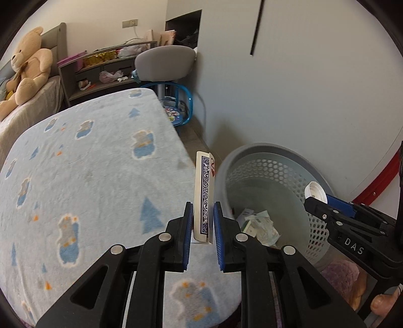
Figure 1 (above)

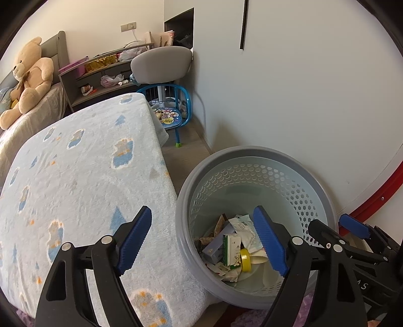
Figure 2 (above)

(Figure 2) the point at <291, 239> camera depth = 7.2 centimeters
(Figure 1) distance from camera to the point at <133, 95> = 44.6 centimeters
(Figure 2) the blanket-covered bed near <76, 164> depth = 26.5 centimeters
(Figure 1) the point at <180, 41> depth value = 101.8 centimeters
